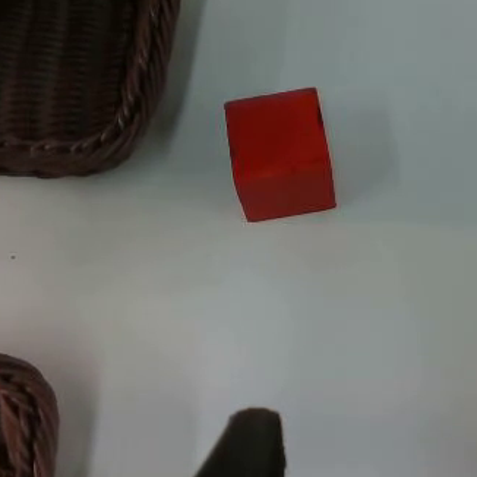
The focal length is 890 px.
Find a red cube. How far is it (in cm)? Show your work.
Location: (278, 154)
Edge pixels: (269, 94), (289, 215)
Size in the image = √((289 − 269)² + (215 − 94)²) = 123 px
Physical size ≈ 6.5 cm
Depth = focal length × physical size ÷ size in the image = 890 × 6.5 ÷ 123 = 47.0 cm
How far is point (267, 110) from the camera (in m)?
0.46
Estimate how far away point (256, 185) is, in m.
0.45
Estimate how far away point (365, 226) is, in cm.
47.9
